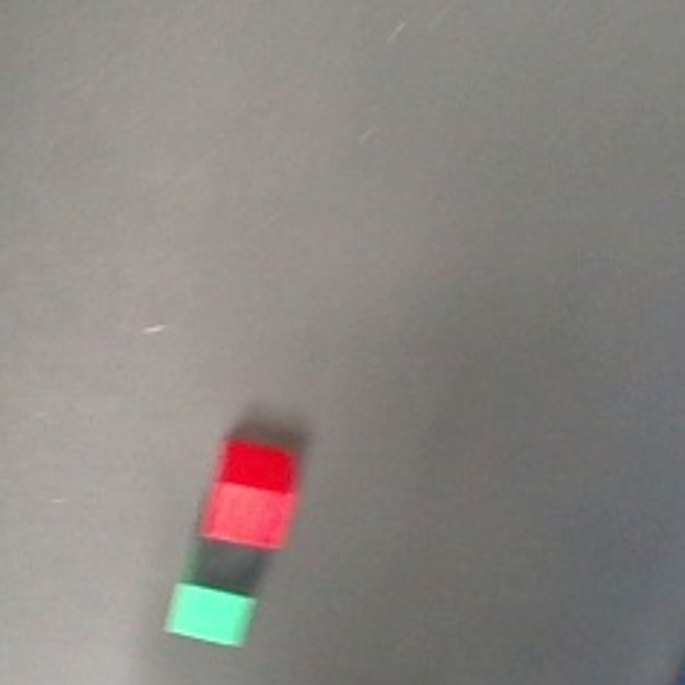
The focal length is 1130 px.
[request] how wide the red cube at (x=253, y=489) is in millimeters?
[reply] 39
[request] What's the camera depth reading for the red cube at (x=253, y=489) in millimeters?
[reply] 522
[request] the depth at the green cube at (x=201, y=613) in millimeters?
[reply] 599
